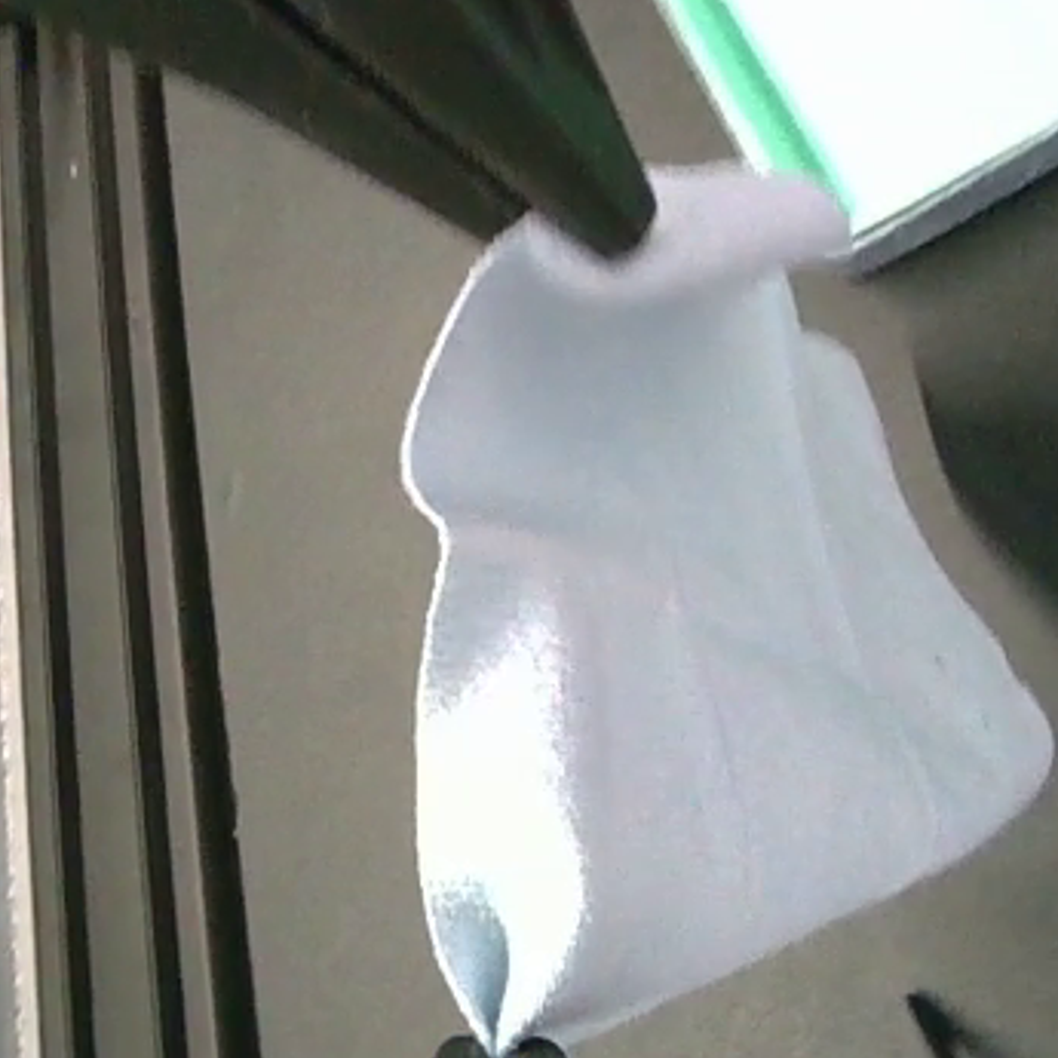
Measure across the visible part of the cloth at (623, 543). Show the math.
Physical size: about 7.1 cm
Edges: (501, 238), (783, 944)
Size in pixels = sqrt((783 - 501)^2 + (944 - 238)^2) = 760 px
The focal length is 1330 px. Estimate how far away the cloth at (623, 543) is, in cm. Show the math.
Depth = focal length * physical size / size in pixels = 1330 * 7.1 / 760 = 12.4 cm
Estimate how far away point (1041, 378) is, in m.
0.233
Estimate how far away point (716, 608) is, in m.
0.130
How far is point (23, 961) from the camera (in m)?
0.326
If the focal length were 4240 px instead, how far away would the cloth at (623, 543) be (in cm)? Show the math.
Depth = focal length * physical size / size in pixels = 4240 * 7.1 / 760 = 39.6 cm
